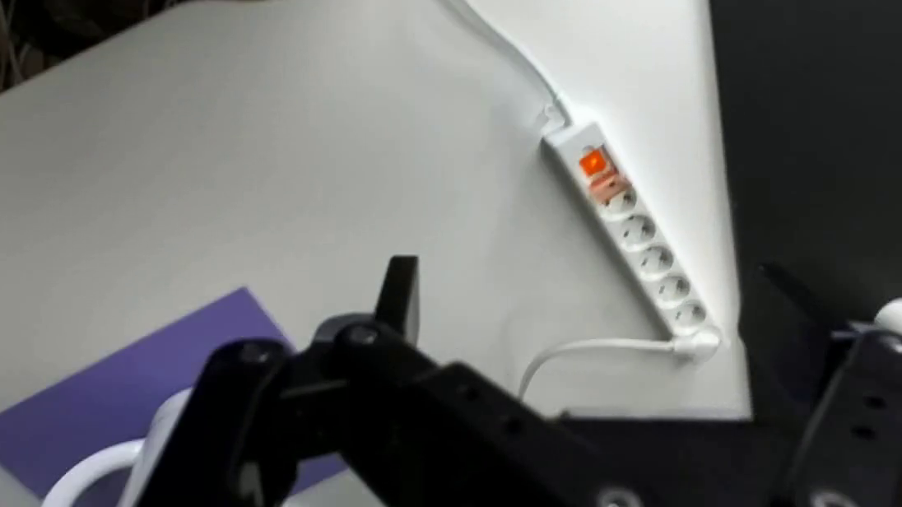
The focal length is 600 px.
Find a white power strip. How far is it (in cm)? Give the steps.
Pixel: (578, 143)
Edge pixels: (612, 245), (654, 218)
Apparent size = sqrt((654 - 612)**2 + (245 - 218)**2) = 50 px
Physical size ~ 5.1 cm
Distance = focal length * physical size / apparent size = 600 * 5.1 / 50 = 61.2 cm
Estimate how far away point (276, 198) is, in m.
0.567
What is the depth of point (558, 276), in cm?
65.1
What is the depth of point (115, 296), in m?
0.572
